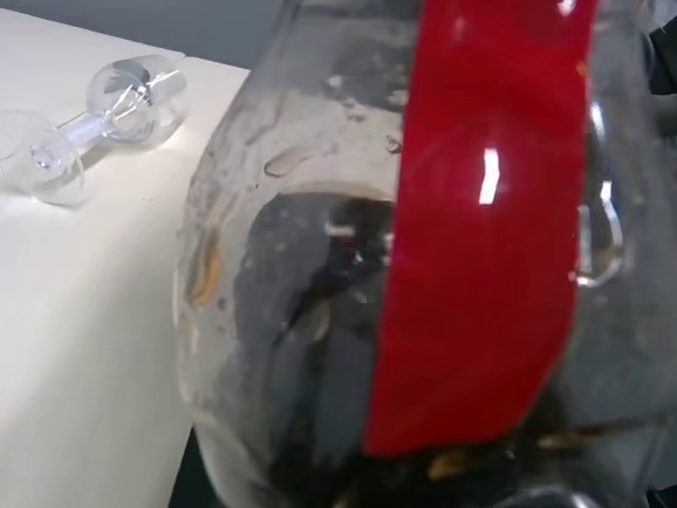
the spot at (6, 369)/the spot at (449, 83) closer to camera ... The spot at (449, 83)
the spot at (389, 329) or the spot at (302, 165) farther away ... The spot at (302, 165)
deeper of the spot at (373, 363) and the spot at (456, 98) ... The spot at (456, 98)
the spot at (182, 56) camera distance ... 0.593 m
Euclidean distance the spot at (449, 83) to the spot at (456, 98) ... 0.004 m
